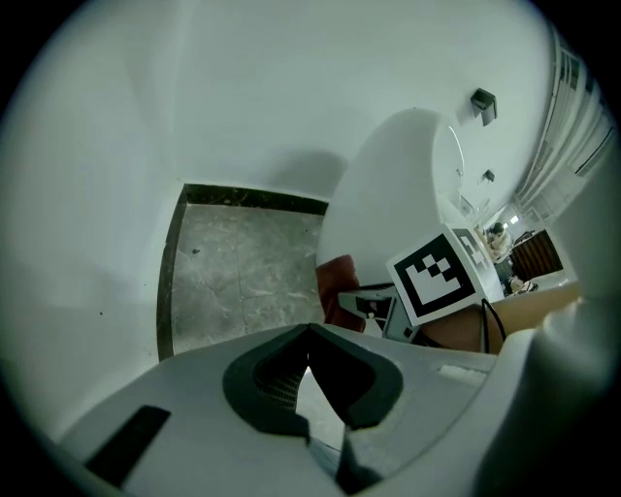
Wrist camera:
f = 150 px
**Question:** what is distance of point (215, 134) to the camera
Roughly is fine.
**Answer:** 33 centimeters

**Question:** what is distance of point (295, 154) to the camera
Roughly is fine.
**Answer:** 47 centimeters

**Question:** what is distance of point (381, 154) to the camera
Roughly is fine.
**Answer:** 26 centimeters

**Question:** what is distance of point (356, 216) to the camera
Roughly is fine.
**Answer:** 33 centimeters

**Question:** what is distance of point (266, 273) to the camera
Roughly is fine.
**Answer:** 47 centimeters

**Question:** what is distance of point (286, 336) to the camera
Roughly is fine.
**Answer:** 9 centimeters

